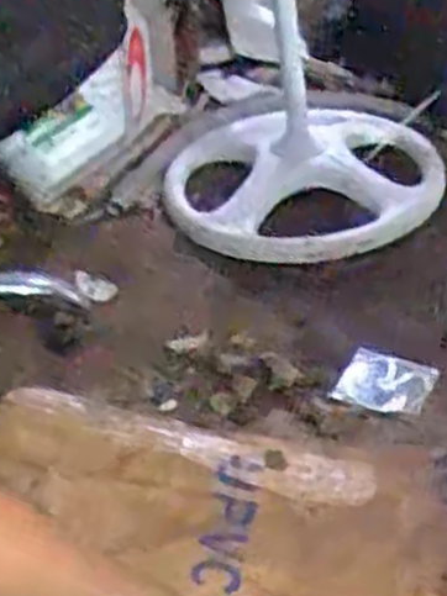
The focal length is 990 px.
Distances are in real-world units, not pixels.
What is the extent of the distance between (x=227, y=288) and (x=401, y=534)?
500mm

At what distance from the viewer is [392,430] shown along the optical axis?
126.7 cm

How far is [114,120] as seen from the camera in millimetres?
1536

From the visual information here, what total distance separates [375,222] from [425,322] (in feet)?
0.594

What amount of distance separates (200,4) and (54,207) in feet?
1.943

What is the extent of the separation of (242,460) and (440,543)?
0.254 meters

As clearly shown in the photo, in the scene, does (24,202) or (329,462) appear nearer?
(329,462)

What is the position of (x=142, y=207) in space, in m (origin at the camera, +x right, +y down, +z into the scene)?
(-0.127, -0.144, 1.598)

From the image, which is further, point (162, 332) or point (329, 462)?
point (162, 332)

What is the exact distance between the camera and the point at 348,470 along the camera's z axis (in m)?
1.213

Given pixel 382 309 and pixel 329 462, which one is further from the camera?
pixel 382 309

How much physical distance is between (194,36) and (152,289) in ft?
2.174

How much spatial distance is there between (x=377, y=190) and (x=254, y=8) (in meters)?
0.582

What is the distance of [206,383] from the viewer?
1324 millimetres

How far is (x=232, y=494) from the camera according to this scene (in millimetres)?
1158

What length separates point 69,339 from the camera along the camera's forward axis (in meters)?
1.355

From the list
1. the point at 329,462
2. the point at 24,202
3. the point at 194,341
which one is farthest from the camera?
the point at 24,202

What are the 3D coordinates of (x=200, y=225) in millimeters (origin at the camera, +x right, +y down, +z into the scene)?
(-35, -115, 1573)

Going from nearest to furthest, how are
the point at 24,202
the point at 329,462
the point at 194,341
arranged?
the point at 329,462, the point at 194,341, the point at 24,202

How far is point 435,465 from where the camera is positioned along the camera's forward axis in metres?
1.220

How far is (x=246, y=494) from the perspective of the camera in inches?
46.00

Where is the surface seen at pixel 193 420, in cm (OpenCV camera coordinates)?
(-3.7, 15.6, 127.5)

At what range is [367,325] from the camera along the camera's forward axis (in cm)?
141.8
